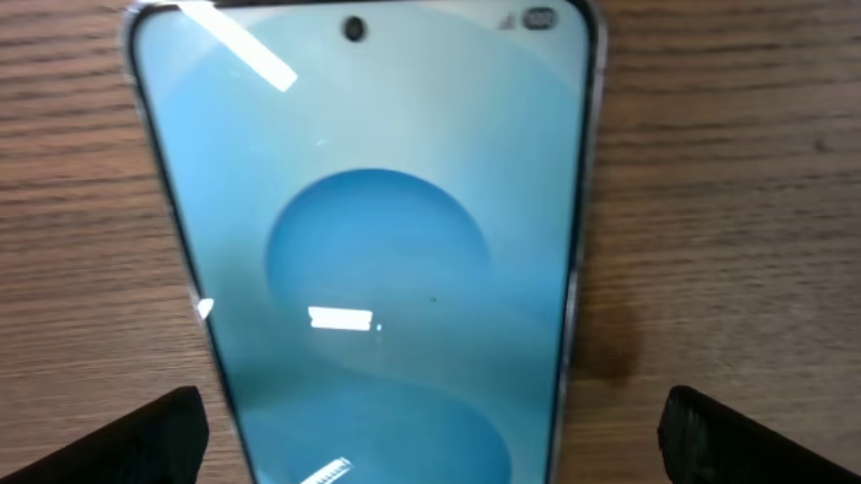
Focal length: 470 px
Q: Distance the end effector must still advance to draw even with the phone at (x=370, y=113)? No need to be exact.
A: 1 cm.
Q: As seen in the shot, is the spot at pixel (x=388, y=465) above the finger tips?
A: No.
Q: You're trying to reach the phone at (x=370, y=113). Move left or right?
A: Left.
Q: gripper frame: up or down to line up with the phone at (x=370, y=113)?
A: Up.
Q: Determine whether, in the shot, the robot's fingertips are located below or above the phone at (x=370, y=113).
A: Below.
